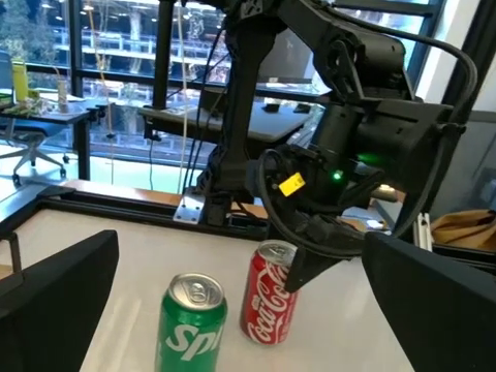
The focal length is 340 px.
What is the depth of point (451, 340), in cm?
7.1
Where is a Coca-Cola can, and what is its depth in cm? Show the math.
Pixel: (272, 295)
Edges: (261, 343), (280, 241)
Apparent span = sqrt((280 - 261)^2 + (343 - 241)^2) = 104 px
True span: about 12.8 cm
Distance from the camera = focal length * true span / apparent span = 340 * 12.8 / 104 = 41.8 cm
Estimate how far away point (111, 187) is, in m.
0.81
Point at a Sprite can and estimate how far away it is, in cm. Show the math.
Pixel: (191, 320)
Edges: (159, 320), (223, 327)
Apparent span = sqrt((223 - 159)^2 + (327 - 320)^2) = 64 px
True span: about 6.1 cm
Distance from the camera = focal length * true span / apparent span = 340 * 6.1 / 64 = 32.4 cm
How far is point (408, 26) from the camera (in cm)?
292.9
